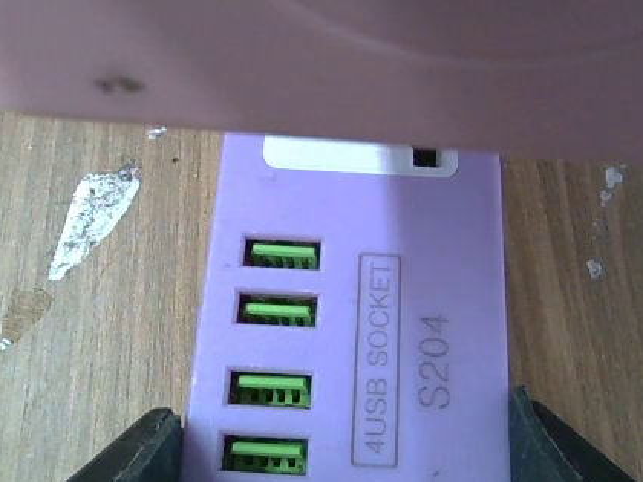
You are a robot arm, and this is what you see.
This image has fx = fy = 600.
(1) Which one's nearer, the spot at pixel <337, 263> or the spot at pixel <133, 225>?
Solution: The spot at pixel <337, 263>.
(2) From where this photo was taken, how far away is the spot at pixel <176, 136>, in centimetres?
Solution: 14.0 cm.
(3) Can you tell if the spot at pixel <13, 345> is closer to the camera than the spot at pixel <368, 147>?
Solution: No.
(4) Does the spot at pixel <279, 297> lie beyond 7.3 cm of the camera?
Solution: Yes.
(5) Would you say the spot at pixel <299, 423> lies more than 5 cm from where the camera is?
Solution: Yes.
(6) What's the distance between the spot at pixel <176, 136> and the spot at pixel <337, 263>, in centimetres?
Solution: 6.4 cm.
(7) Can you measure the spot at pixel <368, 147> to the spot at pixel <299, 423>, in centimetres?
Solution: 4.6 cm.
